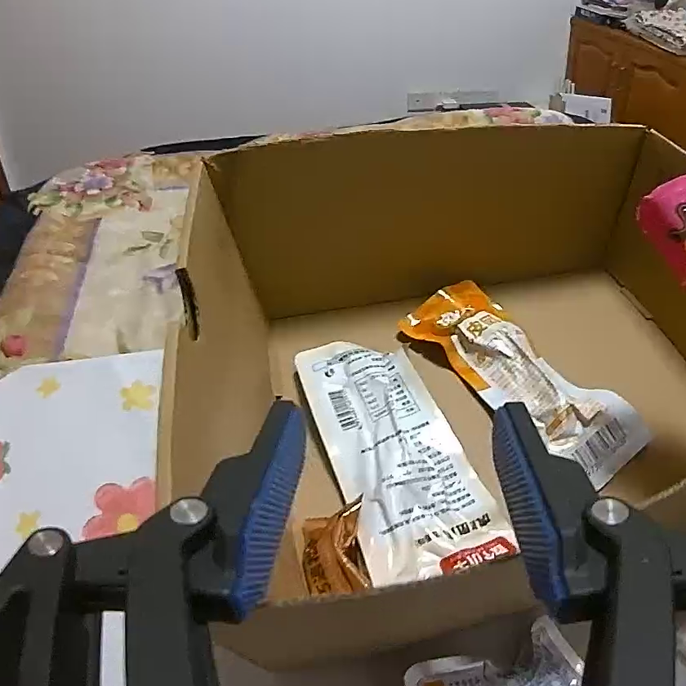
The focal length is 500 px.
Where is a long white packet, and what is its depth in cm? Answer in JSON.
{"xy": [398, 464], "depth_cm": 23.4}
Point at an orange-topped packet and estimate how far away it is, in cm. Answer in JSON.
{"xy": [512, 366], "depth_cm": 29.0}
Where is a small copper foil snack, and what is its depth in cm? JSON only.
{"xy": [328, 554], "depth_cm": 19.9}
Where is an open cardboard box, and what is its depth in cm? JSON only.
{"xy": [406, 202], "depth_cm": 30.7}
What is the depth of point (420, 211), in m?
0.31
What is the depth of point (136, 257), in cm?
82.1
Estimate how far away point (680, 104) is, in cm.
146.8
